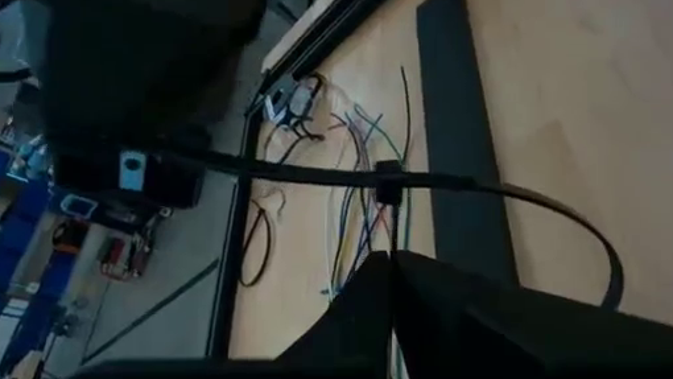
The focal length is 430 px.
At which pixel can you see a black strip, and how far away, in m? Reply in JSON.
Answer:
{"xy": [462, 126], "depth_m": 0.311}

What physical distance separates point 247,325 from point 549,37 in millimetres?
382

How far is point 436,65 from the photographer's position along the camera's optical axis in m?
0.36

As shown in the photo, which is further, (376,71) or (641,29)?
(376,71)

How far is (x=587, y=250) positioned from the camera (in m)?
0.21

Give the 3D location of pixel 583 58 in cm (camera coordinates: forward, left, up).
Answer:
(26.0, -15.6, 8.2)

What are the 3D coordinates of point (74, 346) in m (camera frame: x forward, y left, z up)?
(3.926, 2.361, -1.420)

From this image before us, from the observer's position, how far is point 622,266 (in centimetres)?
19.6

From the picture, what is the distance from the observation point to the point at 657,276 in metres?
0.18

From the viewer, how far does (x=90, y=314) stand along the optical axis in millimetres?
4049

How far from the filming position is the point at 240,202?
573 millimetres

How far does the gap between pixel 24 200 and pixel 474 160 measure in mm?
4659

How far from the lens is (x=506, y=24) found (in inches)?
12.89

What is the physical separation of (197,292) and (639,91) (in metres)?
2.75

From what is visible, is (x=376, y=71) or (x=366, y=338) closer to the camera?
(x=366, y=338)

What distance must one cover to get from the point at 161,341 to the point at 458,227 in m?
2.96

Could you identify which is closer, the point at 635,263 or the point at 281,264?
the point at 635,263

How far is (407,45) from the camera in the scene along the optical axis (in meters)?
0.42

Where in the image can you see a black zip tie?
(531, 200)

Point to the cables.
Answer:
(360, 149)
